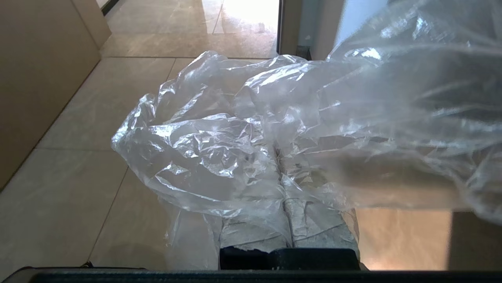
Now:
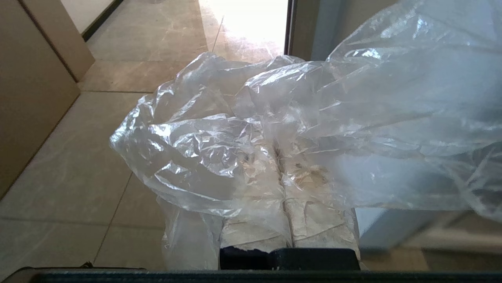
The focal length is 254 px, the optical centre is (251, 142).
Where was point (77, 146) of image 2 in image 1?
[102, 97]
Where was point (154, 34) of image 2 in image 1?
[162, 12]
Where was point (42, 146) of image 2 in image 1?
[72, 98]
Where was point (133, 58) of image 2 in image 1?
[146, 31]
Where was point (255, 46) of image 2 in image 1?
[254, 21]
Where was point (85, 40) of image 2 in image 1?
[104, 15]
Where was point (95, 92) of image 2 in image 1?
[114, 58]
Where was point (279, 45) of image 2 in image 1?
[274, 20]
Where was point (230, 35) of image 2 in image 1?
[231, 13]
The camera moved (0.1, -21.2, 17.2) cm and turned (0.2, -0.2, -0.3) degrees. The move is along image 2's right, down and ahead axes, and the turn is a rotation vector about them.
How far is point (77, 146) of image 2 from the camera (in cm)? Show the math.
In image 1: (102, 97)
Lens distortion: small
Without the rotation = (102, 97) rotated by (-0.2, 0.2, 0.3) degrees = (104, 97)
Parallax in y = 97 - 146 = -49 px
Pixels from centre = 97 - 142 = -45 px
Depth = (focal length * move down - pixels from centre * move ahead) / parallax = (254 * (-21.2) - (-45) * 17.2) / (-49) = (-5384.8 - (-774)) / (-49) = -4610.8 / (-49) = 94.1 cm
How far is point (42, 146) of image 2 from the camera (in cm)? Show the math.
In image 1: (72, 98)
Lens distortion: small
Without the rotation = (72, 98) rotated by (-0.2, 0.2, 0.3) degrees = (74, 98)
Parallax in y = 98 - 146 = -48 px
Pixels from centre = 98 - 142 = -44 px
Depth = (focal length * move down - pixels from centre * move ahead) / parallax = (254 * (-21.2) - (-44) * 17.2) / (-48) = (-5384.8 - (-756.8)) / (-48) = -4628 / (-48) = 96.4 cm
